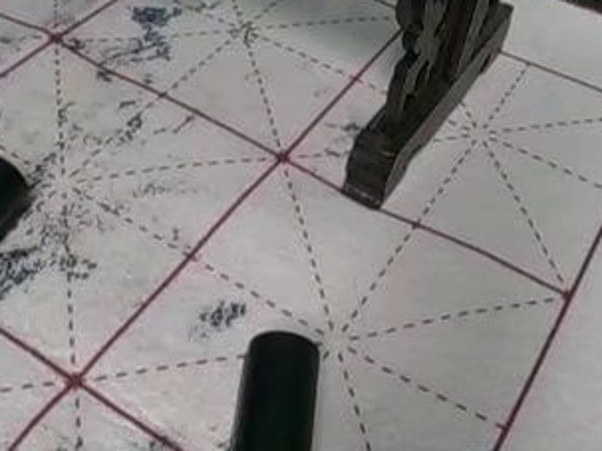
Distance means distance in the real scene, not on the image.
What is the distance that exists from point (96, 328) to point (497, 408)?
10.7 centimetres

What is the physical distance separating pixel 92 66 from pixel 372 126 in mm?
107

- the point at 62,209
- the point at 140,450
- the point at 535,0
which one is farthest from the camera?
the point at 535,0

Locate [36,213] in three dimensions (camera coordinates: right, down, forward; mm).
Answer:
(-79, -4, 231)

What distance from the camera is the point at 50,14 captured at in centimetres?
29.4

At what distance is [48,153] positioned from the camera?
0.811 feet

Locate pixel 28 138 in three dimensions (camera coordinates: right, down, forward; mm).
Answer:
(-89, -28, 251)

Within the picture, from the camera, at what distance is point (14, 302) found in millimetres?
211

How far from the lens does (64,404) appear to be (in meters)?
0.194

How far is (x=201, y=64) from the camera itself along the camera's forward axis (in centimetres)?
28.2

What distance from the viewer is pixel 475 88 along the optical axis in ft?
0.935

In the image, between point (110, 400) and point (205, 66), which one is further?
point (205, 66)

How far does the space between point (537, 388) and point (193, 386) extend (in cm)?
9.0

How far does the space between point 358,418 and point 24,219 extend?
11.3 cm

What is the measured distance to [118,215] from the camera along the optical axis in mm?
233

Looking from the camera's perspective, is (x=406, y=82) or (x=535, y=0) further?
(x=535, y=0)

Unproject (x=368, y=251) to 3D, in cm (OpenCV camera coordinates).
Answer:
(2.0, 0.8, 23.3)

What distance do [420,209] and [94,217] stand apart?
100 mm

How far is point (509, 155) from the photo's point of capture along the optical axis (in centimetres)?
26.4

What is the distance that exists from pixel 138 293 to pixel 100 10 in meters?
0.134

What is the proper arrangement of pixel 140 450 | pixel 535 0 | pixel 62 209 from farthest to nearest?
pixel 535 0, pixel 62 209, pixel 140 450

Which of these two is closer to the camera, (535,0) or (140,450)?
(140,450)

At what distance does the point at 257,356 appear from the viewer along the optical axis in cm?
19.1
